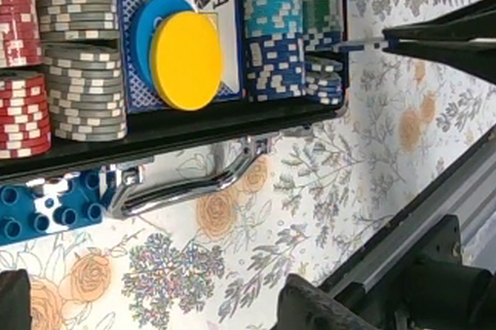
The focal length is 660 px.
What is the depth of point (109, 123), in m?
0.297
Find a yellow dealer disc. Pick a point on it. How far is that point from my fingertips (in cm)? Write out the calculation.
Where the fingertips would meet: at (148, 285), depth ≈ 14.9 cm
Yellow dealer disc: at (185, 48), depth ≈ 33.6 cm
Forward = object depth - fingertip depth = 33.6 - 14.9 = 18.7 cm
Right of the fingertips ≈ 1.6 cm
Down from the fingertips ≈ -9.7 cm
Distance = √(forward² + right² + down²) = √(18.7² + 1.6² + (-9.7)²) = 21.1 cm
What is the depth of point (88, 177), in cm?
33.0
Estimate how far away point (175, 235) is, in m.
0.399
